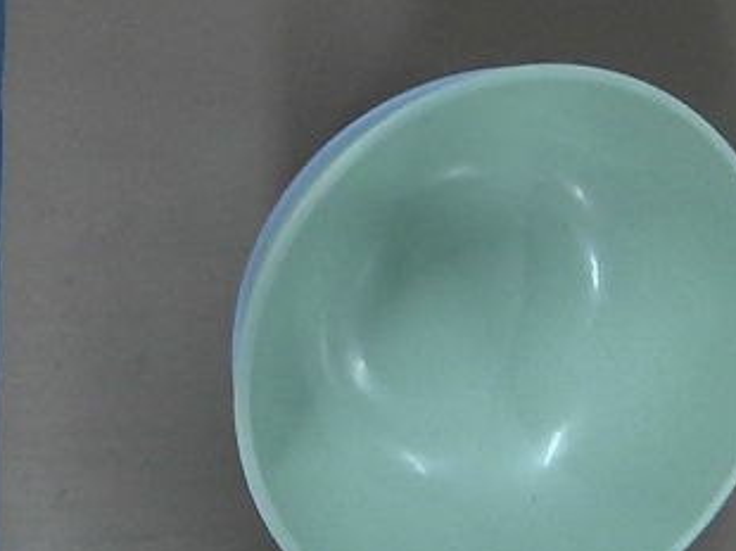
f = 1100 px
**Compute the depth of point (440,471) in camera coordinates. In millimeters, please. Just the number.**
308

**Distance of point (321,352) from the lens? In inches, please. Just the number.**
11.6

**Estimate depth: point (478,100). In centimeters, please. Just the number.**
26.0

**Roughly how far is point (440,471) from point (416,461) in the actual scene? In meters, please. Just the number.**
0.007

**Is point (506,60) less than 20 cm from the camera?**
Nope.

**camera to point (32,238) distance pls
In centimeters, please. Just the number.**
30.3

